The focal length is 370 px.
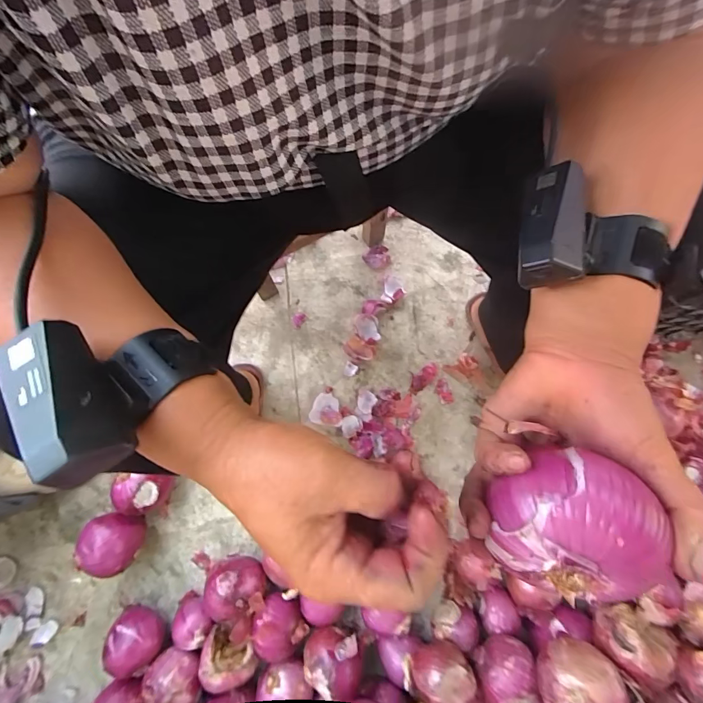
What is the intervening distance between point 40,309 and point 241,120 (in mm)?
137

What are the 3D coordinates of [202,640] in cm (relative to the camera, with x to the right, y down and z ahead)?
(-22.2, 43.4, 54.8)

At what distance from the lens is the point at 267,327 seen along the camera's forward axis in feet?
2.436

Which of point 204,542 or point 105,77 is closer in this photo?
point 105,77

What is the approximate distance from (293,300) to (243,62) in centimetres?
58.1

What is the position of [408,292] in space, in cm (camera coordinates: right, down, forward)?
(11.8, -12.2, 75.7)

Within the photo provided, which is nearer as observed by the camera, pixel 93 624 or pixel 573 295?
pixel 573 295

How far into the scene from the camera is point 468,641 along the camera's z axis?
0.545 meters

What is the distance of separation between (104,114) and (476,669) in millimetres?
721

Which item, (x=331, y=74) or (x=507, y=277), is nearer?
(x=331, y=74)

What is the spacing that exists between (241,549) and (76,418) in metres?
0.586

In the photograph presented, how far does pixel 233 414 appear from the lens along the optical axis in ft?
0.614

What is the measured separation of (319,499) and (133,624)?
0.610m

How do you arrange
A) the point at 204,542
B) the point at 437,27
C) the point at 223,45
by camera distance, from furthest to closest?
1. the point at 204,542
2. the point at 437,27
3. the point at 223,45

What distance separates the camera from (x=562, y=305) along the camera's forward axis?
22.4 centimetres

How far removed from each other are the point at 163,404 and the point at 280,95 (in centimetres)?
17.3

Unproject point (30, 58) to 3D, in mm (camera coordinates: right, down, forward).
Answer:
(-154, -141, 175)

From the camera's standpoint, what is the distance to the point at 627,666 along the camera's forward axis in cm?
46.9

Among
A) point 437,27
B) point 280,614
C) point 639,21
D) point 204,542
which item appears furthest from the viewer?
point 204,542

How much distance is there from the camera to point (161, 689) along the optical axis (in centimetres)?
51.4

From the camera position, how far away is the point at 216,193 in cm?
24.3

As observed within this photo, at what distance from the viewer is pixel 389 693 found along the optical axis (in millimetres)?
534

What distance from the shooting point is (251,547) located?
2.082ft
